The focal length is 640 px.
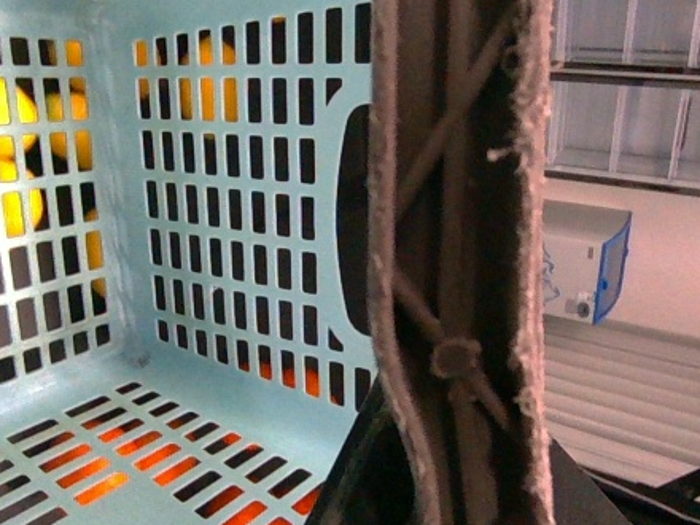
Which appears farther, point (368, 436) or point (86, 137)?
point (86, 137)

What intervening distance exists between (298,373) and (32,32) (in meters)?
0.215

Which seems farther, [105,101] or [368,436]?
[105,101]

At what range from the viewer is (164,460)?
0.319m

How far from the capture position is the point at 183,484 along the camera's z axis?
0.305 meters

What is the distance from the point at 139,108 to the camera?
0.350 metres

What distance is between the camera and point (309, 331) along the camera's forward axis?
1.066ft

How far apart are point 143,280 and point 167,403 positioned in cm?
7.4

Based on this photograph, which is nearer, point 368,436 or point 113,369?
point 368,436

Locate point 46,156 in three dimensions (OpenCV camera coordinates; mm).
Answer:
(-147, -51, 310)

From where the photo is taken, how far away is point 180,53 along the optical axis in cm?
38.4

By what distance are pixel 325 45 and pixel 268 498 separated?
20.9cm

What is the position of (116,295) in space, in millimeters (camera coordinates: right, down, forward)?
(-137, 19, 379)

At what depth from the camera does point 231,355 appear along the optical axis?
1.182ft

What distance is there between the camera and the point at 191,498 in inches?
11.70

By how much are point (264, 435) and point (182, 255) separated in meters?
0.110

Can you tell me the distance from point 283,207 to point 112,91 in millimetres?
124

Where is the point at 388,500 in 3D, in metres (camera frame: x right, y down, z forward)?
(0.005, 0.028, 0.075)

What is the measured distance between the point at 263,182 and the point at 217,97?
0.160 ft

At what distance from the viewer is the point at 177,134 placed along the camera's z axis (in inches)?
13.40

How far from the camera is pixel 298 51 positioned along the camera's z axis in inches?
11.35
